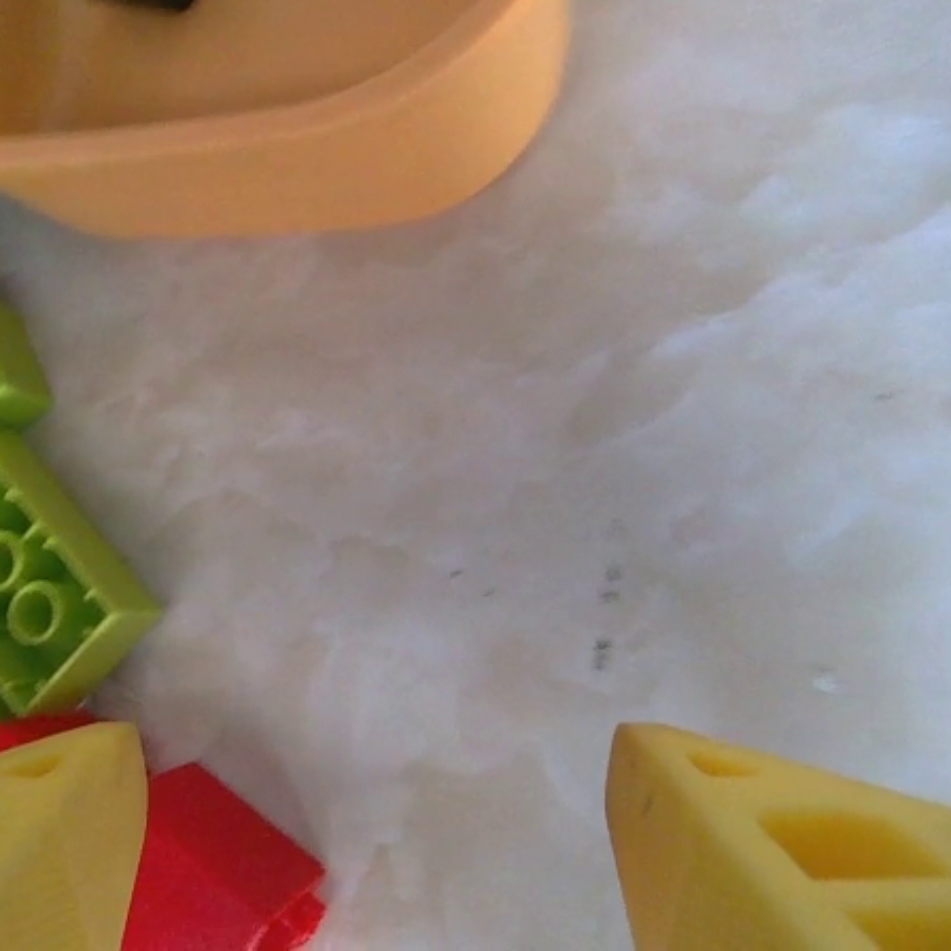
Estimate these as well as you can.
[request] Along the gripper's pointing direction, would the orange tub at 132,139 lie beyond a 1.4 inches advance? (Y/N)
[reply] Y
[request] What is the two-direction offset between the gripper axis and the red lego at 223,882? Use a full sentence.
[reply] The gripper should go 1.1 inches to the left and 2.5 inches down.
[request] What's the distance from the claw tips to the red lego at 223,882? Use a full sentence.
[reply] Distance from the claw tips to the red lego at 223,882 is estimated at 3.0 inches.
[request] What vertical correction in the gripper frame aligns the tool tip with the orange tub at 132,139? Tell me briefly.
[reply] It's 2.3 inches up in the gripper's frame.
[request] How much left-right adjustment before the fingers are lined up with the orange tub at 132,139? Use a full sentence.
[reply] Measured left/right from the fingertips, the orange tub at 132,139 sits 1.6 inches to the left.
